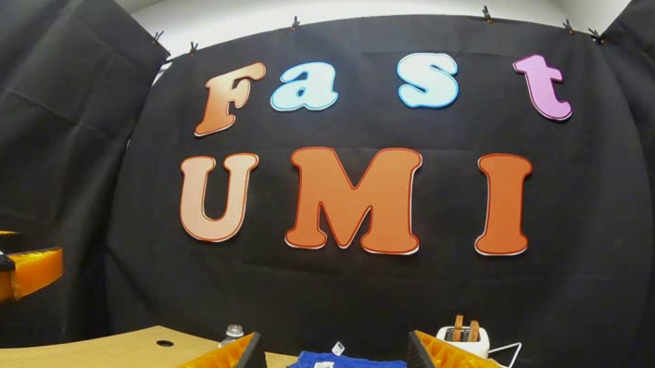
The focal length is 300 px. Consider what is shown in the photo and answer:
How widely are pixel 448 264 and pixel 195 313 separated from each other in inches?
29.71

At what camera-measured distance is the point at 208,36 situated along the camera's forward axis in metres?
1.192

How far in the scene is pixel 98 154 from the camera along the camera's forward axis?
2.748 ft

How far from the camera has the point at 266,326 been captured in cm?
72.5

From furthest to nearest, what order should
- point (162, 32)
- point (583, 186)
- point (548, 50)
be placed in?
1. point (162, 32)
2. point (548, 50)
3. point (583, 186)

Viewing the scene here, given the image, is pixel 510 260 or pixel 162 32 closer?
pixel 510 260

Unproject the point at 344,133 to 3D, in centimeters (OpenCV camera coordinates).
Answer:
(4.6, -15.9, 81.3)

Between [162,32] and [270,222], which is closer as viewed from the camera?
[270,222]

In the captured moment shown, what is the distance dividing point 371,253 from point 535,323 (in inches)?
19.99

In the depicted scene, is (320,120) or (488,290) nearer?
(488,290)

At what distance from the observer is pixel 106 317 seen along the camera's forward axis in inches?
30.62

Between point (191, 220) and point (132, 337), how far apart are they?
1.566 ft

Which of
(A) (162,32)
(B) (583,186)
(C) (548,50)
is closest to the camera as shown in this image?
(B) (583,186)

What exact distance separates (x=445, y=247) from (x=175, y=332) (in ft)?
2.882

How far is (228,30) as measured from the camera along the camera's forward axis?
1.163 metres

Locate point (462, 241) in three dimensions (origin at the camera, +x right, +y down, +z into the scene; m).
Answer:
(0.330, 0.155, 0.653)

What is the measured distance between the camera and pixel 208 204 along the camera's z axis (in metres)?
0.847

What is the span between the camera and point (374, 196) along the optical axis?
73.1 cm

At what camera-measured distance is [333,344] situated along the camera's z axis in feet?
2.241

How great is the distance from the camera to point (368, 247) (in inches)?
27.75

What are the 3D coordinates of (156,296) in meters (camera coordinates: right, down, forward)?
(-0.586, 0.416, 0.808)

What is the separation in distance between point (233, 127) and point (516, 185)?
2.832ft

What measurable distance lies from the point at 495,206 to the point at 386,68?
57.7 centimetres
